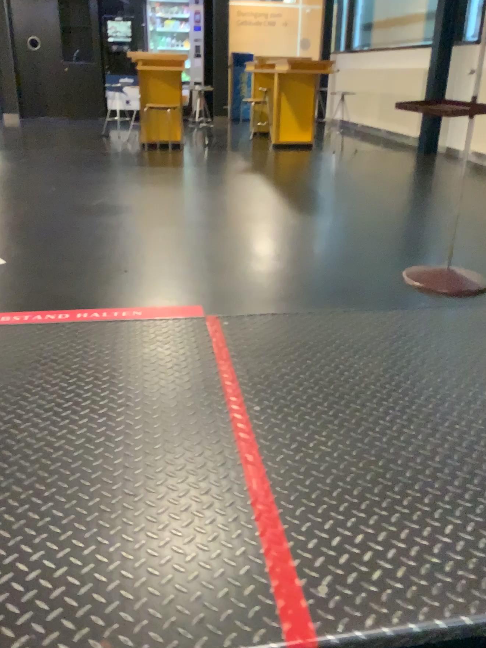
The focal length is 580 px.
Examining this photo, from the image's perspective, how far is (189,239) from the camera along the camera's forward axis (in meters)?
2.93

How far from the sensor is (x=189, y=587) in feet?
3.18

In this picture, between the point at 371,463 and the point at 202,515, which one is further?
the point at 371,463

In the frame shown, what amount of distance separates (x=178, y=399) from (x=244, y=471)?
0.34 m

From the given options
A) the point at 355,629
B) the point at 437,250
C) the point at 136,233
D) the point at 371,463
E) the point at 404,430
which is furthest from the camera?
the point at 136,233

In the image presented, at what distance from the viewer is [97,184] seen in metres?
4.22

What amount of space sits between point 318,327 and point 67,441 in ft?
3.12

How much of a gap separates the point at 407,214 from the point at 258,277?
1.52 meters

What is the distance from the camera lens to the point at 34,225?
10.4 ft

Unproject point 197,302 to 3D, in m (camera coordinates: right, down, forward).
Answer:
(-0.17, -0.08, 2.14)

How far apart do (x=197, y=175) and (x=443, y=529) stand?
3.85 meters

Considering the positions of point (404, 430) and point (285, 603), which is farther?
point (404, 430)

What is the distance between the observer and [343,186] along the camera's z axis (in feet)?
14.0

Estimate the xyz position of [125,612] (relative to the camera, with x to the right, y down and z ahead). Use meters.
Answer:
(-0.19, 0.46, 0.92)

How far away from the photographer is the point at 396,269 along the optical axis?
2558 mm

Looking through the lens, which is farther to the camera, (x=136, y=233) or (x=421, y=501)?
(x=136, y=233)

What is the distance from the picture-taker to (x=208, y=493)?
1190 millimetres

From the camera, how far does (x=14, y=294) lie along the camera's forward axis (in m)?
2.21

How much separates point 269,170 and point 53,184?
1.73 metres

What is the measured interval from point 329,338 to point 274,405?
462 millimetres

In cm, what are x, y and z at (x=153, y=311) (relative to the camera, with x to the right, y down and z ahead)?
(-32, -5, 204)

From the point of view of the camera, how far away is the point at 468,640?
0.98 m

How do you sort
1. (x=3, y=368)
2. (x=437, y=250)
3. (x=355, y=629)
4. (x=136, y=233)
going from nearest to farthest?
(x=355, y=629)
(x=3, y=368)
(x=437, y=250)
(x=136, y=233)
